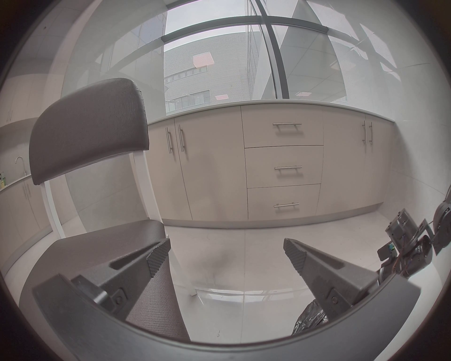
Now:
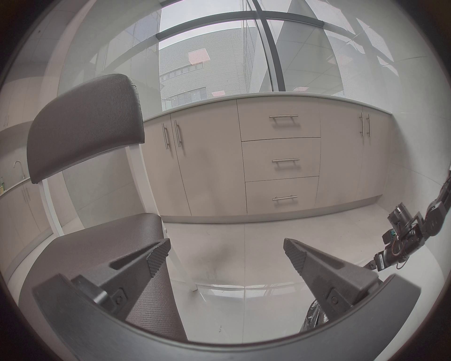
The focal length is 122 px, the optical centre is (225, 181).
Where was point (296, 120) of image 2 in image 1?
[299, 128]
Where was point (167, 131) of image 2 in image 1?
[170, 135]
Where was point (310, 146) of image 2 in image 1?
[312, 154]
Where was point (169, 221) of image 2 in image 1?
[170, 225]
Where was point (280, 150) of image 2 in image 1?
[282, 157]
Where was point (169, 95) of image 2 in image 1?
[172, 97]
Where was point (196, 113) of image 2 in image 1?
[200, 118]
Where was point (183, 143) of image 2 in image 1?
[186, 148]
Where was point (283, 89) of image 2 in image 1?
[287, 95]
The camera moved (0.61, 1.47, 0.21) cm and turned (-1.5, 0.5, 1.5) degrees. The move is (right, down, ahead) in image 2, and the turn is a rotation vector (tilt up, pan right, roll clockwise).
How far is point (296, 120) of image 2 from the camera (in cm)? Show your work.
Match in image 1: (299, 128)
Lens distortion: too large to triangulate
Depth by eye ≈ 53.3 cm
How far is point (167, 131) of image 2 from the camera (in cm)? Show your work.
Match in image 1: (170, 135)
Lens distortion: too large to triangulate
Depth by eye ≈ 63.4 cm
